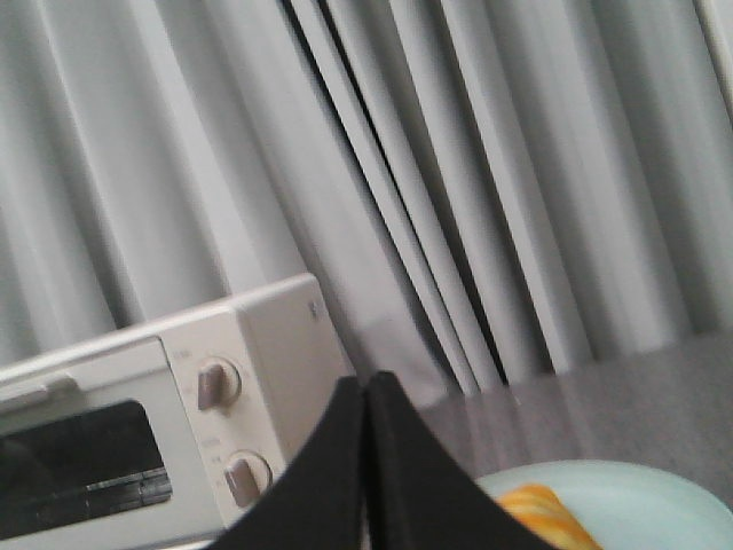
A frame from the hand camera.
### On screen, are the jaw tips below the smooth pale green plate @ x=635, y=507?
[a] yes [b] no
b

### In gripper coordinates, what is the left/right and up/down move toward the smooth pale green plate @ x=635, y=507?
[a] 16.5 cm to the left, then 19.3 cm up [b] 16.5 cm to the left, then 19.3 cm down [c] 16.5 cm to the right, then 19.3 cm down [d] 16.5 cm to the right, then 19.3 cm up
c

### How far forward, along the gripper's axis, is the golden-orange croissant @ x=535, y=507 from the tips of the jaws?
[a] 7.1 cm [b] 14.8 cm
b

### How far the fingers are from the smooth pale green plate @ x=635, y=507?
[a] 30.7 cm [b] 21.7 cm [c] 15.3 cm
a

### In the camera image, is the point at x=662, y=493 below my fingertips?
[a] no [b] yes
b

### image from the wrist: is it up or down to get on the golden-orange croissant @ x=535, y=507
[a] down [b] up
a

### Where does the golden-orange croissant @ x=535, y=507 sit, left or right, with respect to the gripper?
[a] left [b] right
b

